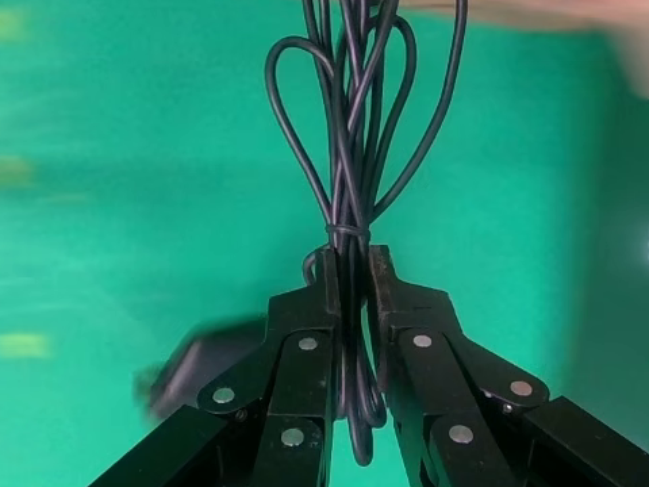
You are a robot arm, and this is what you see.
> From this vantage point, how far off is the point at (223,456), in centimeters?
9.2 cm
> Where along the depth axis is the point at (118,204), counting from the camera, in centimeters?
28.7 cm
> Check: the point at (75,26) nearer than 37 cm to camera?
Yes
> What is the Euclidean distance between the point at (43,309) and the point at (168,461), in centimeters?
23.1 cm
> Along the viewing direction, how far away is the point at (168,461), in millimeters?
84 mm
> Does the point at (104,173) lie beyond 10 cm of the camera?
Yes
